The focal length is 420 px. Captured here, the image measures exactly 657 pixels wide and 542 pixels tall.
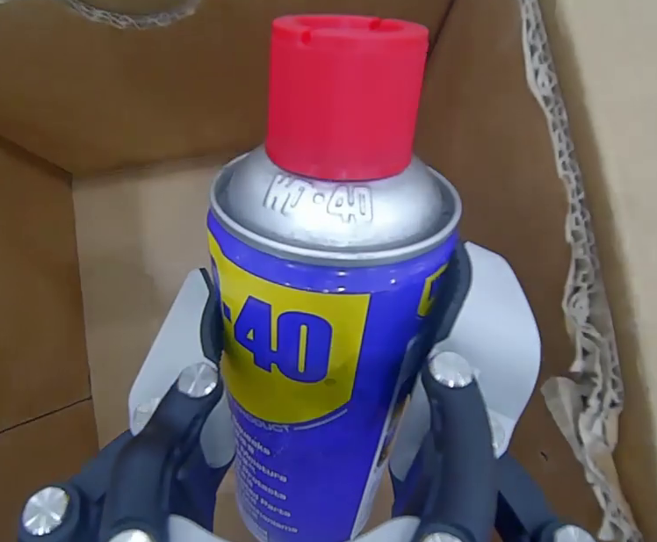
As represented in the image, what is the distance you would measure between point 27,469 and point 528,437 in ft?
0.730

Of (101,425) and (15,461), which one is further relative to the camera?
(101,425)

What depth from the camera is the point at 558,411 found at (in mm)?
121

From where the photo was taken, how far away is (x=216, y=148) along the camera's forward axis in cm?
25.9

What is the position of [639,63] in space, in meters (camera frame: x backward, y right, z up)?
(-0.113, 0.085, 0.056)

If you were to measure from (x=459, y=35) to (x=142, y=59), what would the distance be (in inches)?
4.98

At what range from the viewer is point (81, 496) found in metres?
0.071

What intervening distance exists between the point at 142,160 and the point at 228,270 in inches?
8.06

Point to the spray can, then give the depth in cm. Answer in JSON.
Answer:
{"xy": [304, 355], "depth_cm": 9.5}

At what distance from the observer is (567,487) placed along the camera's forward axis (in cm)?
12.8

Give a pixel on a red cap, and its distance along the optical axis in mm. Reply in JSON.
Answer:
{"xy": [346, 91], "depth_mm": 76}

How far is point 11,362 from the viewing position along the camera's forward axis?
0.189 metres

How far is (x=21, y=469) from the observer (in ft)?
0.601

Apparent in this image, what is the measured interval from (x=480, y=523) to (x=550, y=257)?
0.089 m

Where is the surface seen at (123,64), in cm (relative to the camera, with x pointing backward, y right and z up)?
(-16.3, -8.3, 8.3)

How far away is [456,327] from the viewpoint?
0.090 meters

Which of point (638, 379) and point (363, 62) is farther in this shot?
point (638, 379)

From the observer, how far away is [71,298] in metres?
0.246

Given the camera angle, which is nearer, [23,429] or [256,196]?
[256,196]
